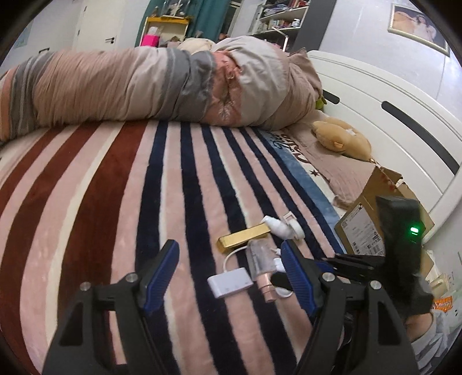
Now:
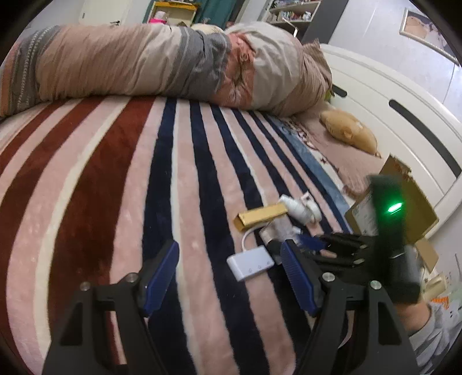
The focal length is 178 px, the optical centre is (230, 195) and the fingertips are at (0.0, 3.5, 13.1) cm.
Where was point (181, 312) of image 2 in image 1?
[167, 323]
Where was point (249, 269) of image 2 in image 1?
[227, 289]
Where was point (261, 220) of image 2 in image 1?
[243, 242]
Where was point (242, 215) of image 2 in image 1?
[223, 238]
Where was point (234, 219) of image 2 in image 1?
[217, 242]
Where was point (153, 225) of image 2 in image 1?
[144, 250]
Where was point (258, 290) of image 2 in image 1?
[236, 306]
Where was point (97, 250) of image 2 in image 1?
[97, 273]
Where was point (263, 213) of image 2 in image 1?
[244, 236]
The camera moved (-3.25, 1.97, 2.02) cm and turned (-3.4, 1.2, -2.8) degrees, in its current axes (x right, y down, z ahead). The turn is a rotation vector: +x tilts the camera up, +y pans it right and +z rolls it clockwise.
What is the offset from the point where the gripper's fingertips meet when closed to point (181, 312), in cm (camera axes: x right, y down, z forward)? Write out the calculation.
Same point in image 1: (167, 323)
Lens distortion: too large to triangulate
Estimated depth ≈ 13.0 cm
Right of the camera ≈ -4.5 cm
Down from the camera ≈ 10.6 cm
From the fingertips = (right, down, depth) − fingertips = (-4.5, 10.6, 13.0) − (0.0, 3.5, 13.1) = (-4.5, 7.1, -0.1) cm
Would closing now pinch that exact spot? no
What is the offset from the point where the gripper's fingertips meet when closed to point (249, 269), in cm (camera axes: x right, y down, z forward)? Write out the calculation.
Same point in image 1: (227, 289)
Lens distortion: too large to triangulate
Estimated depth ≈ 17.5 cm
Right of the camera ≈ 2.0 cm
Down from the camera ≈ 7.9 cm
From the fingertips = (right, down, depth) − fingertips = (2.0, 7.9, 17.5) − (0.0, 3.5, 13.1) = (2.0, 4.4, 4.4) cm
Would closing now pinch that exact spot? no
